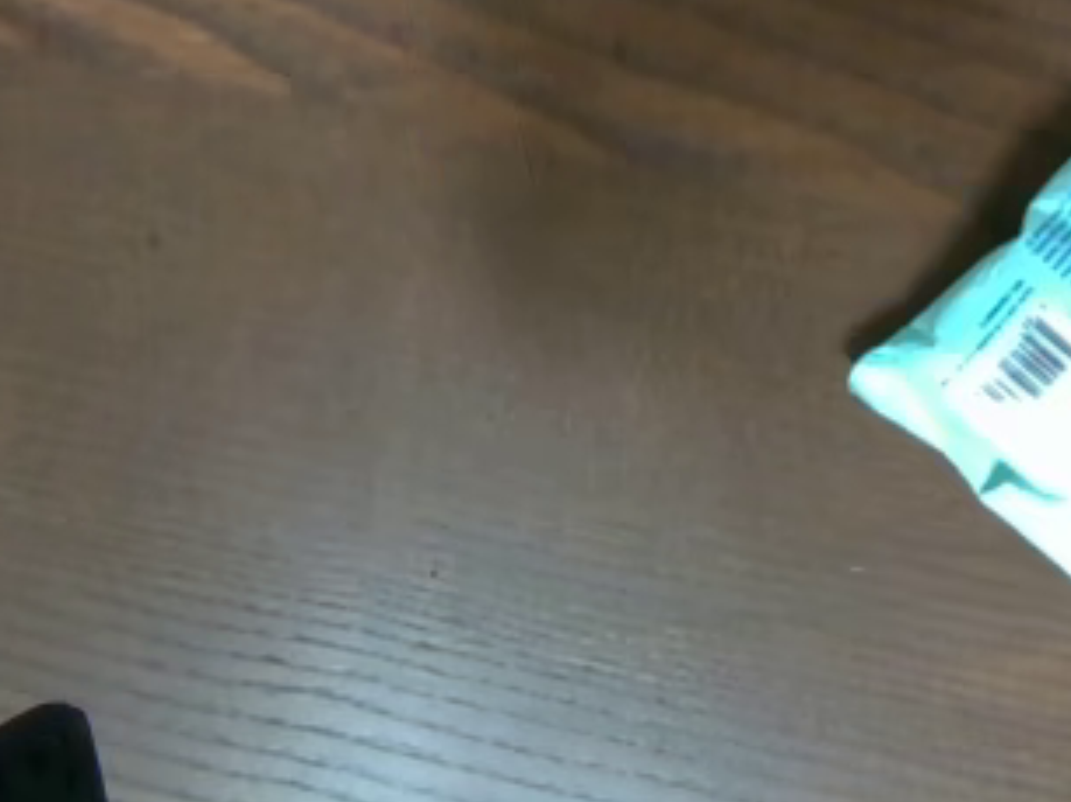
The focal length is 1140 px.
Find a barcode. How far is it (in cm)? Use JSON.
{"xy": [1041, 355], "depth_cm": 24.0}
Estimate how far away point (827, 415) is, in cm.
26.5
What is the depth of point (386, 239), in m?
0.260
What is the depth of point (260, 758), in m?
0.258
